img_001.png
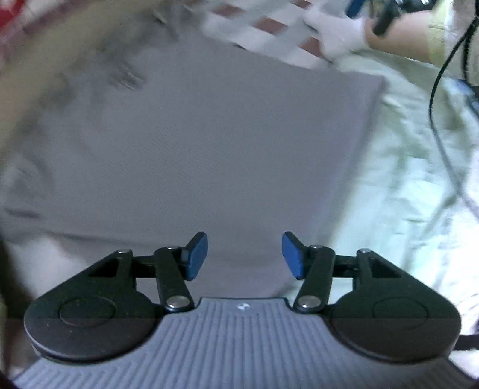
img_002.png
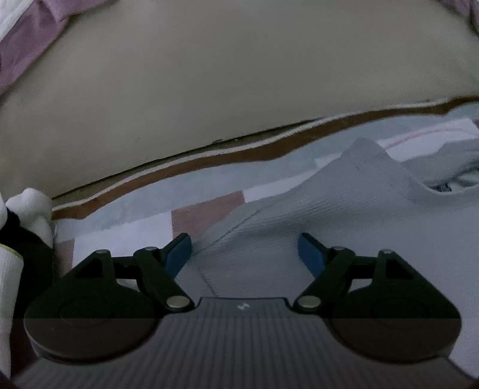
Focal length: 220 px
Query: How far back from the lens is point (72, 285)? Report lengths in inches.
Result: Approx. 2.4 inches
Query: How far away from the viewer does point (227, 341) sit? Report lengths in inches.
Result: Approx. 1.9 inches
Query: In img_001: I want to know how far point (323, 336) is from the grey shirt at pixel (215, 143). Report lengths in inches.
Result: Approx. 14.7 inches
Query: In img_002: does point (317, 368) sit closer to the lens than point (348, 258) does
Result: Yes
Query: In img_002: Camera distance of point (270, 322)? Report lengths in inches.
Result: Approx. 2.2 inches
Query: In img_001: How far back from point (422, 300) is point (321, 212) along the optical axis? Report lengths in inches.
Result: Approx. 12.6 inches
